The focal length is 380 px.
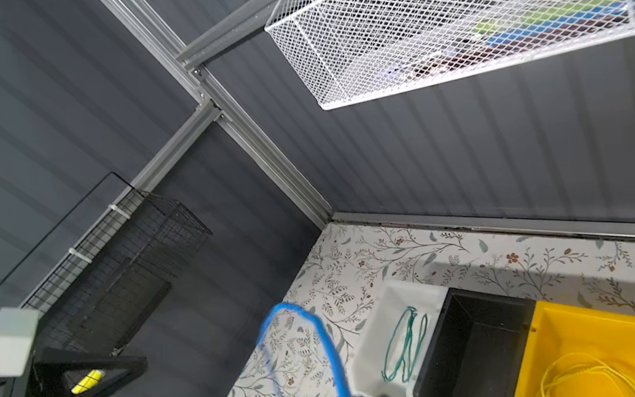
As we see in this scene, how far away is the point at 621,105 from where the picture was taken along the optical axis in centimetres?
37.8

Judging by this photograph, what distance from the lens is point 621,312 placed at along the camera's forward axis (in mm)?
415

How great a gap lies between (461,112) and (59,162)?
65.7cm

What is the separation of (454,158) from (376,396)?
37.1 cm

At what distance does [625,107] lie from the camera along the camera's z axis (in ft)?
1.236

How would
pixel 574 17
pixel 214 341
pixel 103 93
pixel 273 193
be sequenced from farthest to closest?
pixel 273 193 → pixel 214 341 → pixel 103 93 → pixel 574 17

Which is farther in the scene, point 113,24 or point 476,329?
point 113,24

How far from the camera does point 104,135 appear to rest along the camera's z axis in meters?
0.737

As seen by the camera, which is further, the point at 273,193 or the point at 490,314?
the point at 273,193

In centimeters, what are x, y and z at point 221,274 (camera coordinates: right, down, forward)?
(-20.3, 15.7, 86.7)

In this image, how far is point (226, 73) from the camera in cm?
78.9

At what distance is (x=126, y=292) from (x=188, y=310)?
0.598ft

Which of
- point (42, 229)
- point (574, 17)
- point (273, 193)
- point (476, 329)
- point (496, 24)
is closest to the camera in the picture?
point (574, 17)

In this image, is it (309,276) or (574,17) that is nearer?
(574,17)

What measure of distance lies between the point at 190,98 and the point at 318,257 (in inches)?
16.66

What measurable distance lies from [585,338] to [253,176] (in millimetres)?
717

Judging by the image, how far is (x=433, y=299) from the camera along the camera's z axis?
53.5 centimetres

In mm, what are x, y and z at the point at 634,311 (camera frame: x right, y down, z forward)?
(383, 129, 405)

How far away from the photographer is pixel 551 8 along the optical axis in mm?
272

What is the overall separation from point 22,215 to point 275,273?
1.571ft

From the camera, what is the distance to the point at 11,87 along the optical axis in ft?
2.188

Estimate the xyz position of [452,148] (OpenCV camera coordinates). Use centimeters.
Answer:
(21.9, -7.6, 58.4)

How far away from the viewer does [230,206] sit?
0.881m
